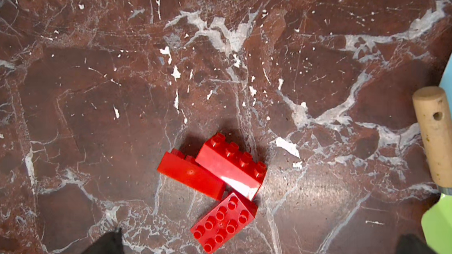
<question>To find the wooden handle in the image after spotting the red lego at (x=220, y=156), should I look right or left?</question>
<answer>right</answer>
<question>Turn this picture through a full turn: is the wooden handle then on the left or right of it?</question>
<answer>right</answer>
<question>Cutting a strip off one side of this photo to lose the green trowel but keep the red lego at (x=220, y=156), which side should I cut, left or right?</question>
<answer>right</answer>
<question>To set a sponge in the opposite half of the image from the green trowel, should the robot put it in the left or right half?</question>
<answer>left</answer>
